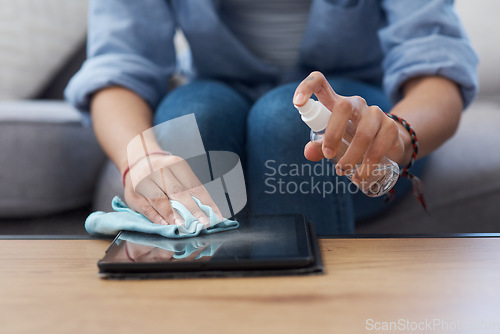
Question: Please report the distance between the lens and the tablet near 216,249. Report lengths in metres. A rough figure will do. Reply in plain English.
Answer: Roughly 0.74 m from the viewpoint.

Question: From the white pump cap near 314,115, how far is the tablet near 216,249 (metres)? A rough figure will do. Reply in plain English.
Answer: Around 0.17 m.

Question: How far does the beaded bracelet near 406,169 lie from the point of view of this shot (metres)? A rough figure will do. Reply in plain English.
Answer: Looks like 0.90 m.

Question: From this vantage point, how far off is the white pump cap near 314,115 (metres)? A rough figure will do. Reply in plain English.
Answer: It's roughly 0.73 m from the lens.

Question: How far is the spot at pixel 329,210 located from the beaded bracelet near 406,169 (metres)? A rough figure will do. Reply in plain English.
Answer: About 0.12 m.

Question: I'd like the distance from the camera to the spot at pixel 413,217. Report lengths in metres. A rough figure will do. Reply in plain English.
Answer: Looks like 1.16 m.

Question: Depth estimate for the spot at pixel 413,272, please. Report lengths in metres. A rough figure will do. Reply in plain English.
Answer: It's roughly 0.72 m from the lens.

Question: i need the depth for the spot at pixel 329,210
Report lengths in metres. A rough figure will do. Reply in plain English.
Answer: It's 0.96 m away.

